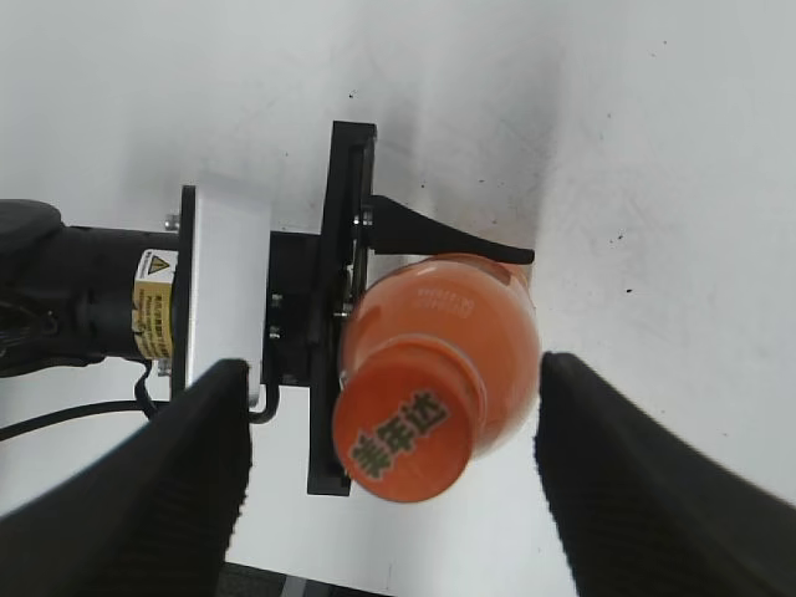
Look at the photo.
The bottle @ 440,347 is at a depth of 137 mm.
The straight-line distance between the gripper tips and the cap @ 407,409 is 3 mm.
The side offset from the fingertips to the bottle @ 440,347 works out to 11 mm to the right.
To bring the jaws onto the bottle @ 440,347 vertically in the wrist view, the gripper should travel 2 mm up.
